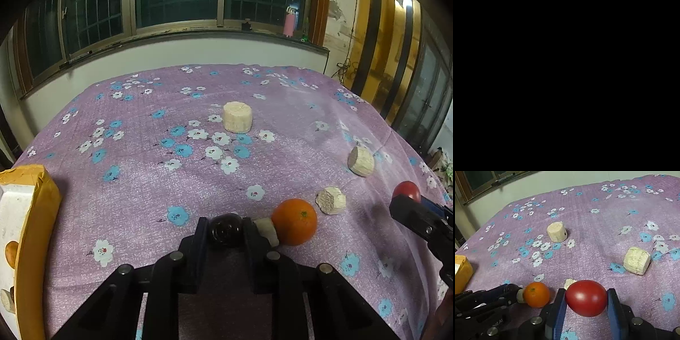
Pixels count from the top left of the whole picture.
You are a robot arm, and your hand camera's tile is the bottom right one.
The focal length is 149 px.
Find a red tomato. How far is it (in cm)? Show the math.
Position in the image: (586, 298)
Edges: (565, 298), (607, 298)
Size in the image = 607 - 565 = 42 px
Physical size ~ 3.0 cm
Depth = focal length * physical size / size in the image = 149 * 3.0 / 42 = 10.6 cm
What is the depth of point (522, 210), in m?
0.471
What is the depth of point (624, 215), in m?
0.292
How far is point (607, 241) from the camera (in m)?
0.247
